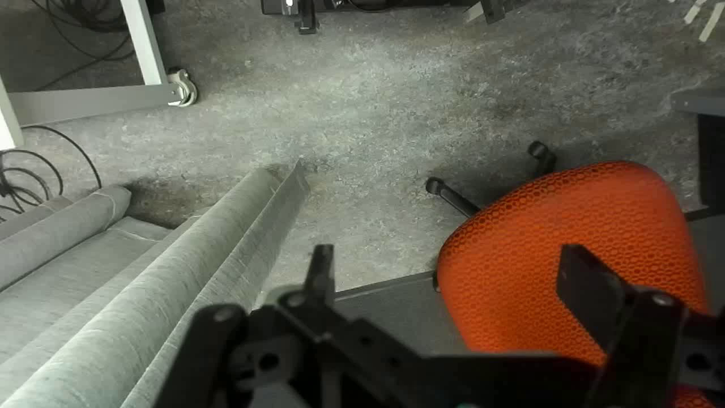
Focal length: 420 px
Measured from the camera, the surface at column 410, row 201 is 145 cm away.
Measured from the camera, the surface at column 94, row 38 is 130 cm away.
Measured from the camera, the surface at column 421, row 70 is 131 cm away.
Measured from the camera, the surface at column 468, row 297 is 89 cm away.
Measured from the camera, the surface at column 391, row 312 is 157 cm away.
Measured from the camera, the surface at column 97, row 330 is 48 cm away.
